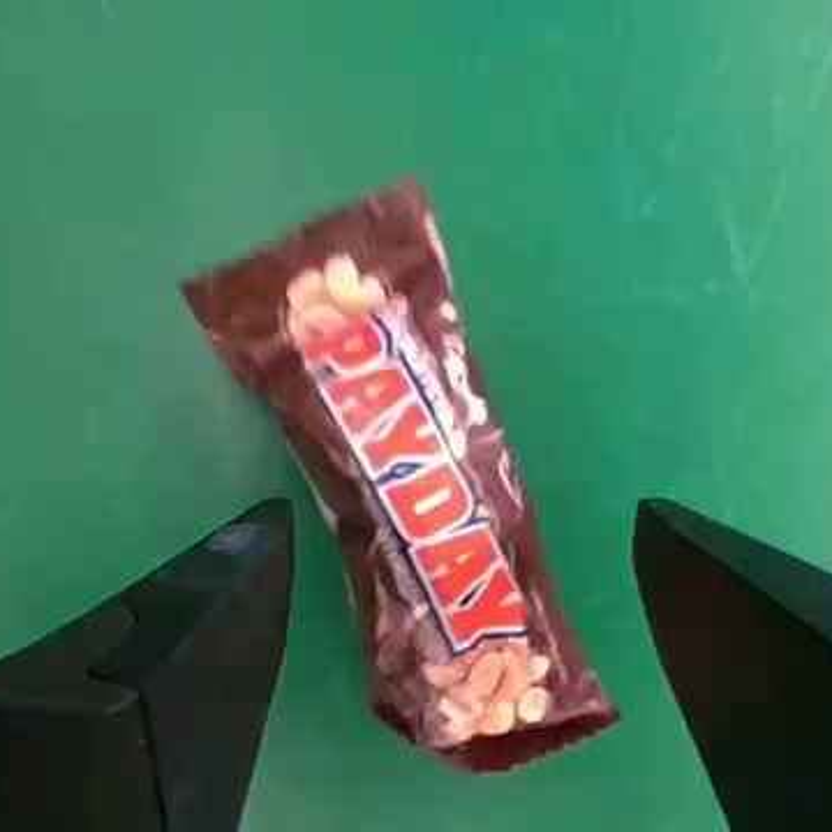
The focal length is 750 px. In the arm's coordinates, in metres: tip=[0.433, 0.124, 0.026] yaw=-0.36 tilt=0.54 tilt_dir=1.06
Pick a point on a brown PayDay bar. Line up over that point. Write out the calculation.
Brown PayDay bar: pixel (412, 514)
Spot straight below the gripper: (480, 541)
Gap right in the picture ≈ -0.010 m
Gap up in the picture ≈ 0.004 m
Picture right, in the arm's axes = (cos(yaw), sin(yaw)) = (cos(-0.36), sin(-0.36)) = (0.936, -0.352)
Picture up, in the arm's axes = (-sin(yaw), cos(yaw)) = (0.352, 0.936)
Move = gap right × picture right + gap up × picture up = -0.010 × (0.936, -0.352) + 0.004 × (0.352, 0.936) = (-0.008, 0.007) m
Target = tip + move = (0.433, 0.124) + (-0.008, 0.007) = (0.425, 0.131) m
Distance to move = √((-0.008)² + 0.007²) = 0.011 m
Lined up before moving (within 0.02 m)? 0.011 < 0.02, so yes
